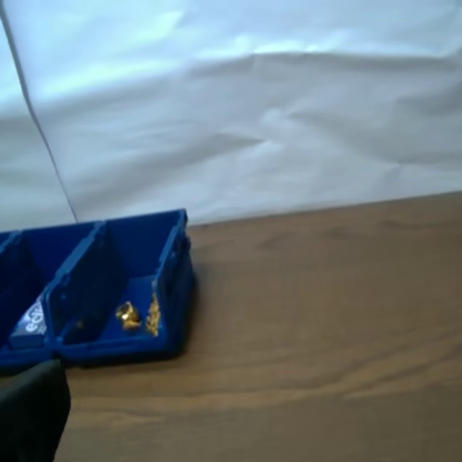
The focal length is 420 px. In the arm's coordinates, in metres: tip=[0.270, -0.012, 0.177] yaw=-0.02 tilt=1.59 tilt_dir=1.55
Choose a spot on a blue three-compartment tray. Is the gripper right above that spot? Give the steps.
Blue three-compartment tray: at (78, 268)
Going straight down, the gripper lands: below the image
Gap right in the image ~ -0.204 m
Gap up in the image ~ 0.262 m
Image right, in the arm's axes = (cos(yaw), sin(yaw)) = (cos(-0.02), sin(-0.02)) = (1.000, -0.020)
Image up, in the arm's axes = (-sin(yaw), cos(yaw)) = (0.020, 1.000)
Move = gap right * image right + gap up * image up = -0.204 * (1.000, -0.020) + 0.262 * (0.020, 1.000) = (-0.199, 0.266) m
Target = tip + move = (0.270, -0.012) + (-0.199, 0.266) = (0.071, 0.254) m
Length of the move = sqrt((-0.199)**2 + 0.266**2) = 0.332 m
Lined up (within 0.02 m)? 0.332 >= 0.02, so no
